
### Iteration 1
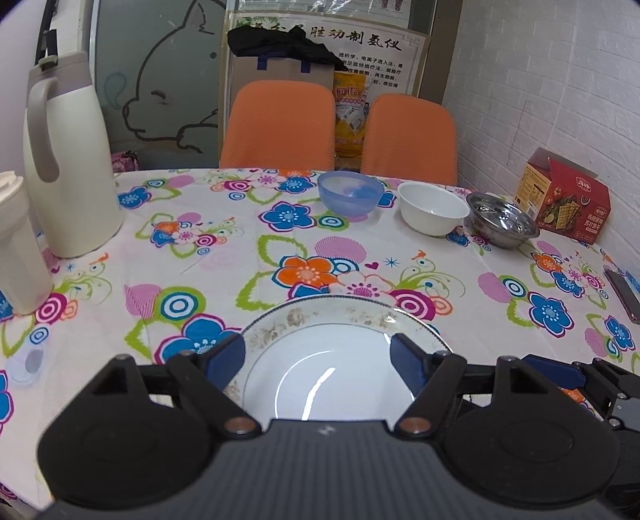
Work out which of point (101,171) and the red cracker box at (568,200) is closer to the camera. Point (101,171).
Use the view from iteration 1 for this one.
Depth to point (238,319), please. 25.8 cm.
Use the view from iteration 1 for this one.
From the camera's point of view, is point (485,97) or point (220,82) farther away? Point (220,82).

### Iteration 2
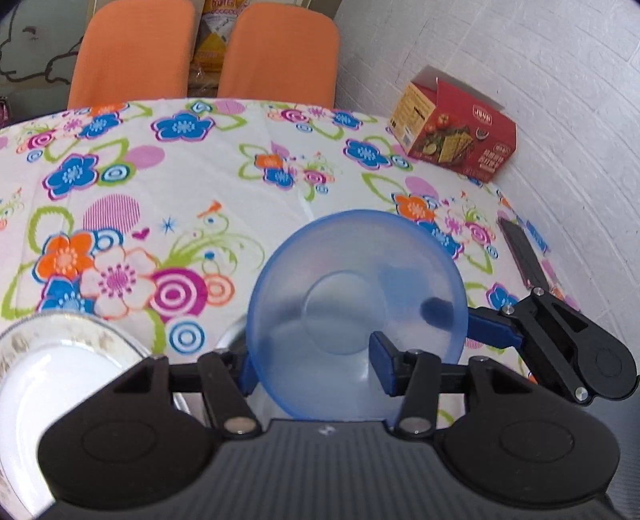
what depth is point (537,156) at 47.1 cm.
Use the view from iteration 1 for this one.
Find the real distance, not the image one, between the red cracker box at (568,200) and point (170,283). 72.0 cm.
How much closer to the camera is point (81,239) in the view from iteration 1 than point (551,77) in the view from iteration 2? 10.8 cm.
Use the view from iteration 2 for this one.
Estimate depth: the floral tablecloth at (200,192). 28.0 cm.
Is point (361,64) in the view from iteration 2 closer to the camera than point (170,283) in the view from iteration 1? No.
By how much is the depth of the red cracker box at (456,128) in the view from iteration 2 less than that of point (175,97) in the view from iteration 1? 70.2 cm.
